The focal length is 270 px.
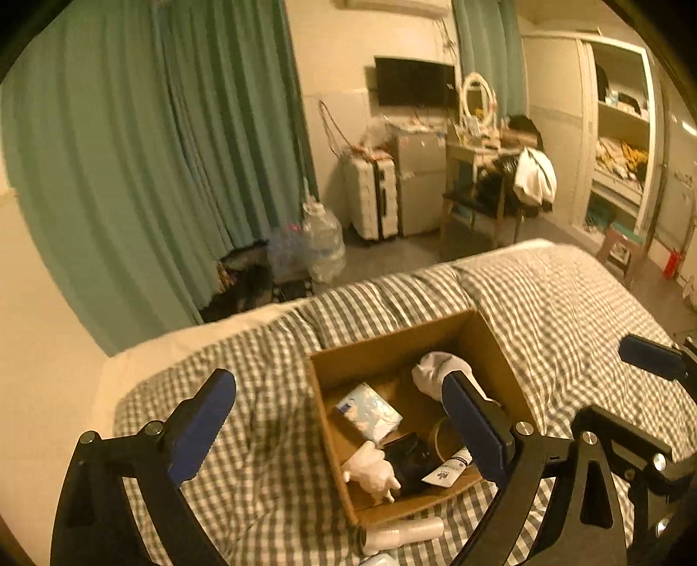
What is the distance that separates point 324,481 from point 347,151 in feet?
6.753

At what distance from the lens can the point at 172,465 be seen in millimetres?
55

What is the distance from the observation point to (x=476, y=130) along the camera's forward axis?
174.7cm

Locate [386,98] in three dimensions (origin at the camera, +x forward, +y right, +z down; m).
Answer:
(1.605, 0.349, -1.498)

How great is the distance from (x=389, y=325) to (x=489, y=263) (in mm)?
301

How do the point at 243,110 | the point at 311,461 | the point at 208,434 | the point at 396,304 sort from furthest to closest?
the point at 243,110 > the point at 396,304 > the point at 311,461 > the point at 208,434

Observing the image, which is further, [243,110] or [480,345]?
[243,110]

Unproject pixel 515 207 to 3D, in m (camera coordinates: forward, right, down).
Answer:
(1.192, 0.969, -0.489)

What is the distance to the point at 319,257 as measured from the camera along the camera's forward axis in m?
1.642

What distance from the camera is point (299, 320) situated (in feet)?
1.657

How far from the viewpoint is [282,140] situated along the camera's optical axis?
163.2 centimetres

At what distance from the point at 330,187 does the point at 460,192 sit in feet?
3.251

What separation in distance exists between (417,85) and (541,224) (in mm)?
1713

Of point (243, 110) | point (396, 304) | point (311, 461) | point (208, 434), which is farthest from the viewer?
point (243, 110)

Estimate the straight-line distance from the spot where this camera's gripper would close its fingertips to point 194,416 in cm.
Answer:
7.5

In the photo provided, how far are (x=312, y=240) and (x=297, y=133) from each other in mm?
857

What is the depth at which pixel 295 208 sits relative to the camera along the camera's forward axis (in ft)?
6.540

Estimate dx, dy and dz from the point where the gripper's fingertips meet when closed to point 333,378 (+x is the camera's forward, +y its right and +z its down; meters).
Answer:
(0.203, -0.008, 0.070)

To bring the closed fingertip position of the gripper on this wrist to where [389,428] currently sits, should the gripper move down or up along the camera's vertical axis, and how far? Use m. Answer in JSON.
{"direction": "down", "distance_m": 0.130}

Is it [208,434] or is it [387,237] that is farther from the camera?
[387,237]

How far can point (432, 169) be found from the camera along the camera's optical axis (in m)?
1.717

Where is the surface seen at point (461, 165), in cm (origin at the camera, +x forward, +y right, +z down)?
(174.1, 93.3, -100.5)

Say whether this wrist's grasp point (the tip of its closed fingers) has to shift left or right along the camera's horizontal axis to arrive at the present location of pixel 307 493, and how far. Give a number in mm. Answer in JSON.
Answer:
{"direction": "left", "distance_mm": 40}

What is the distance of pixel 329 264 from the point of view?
168.5 cm

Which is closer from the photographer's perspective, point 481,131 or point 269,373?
point 269,373

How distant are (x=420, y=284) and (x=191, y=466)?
0.497 metres

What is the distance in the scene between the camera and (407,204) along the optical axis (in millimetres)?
1842
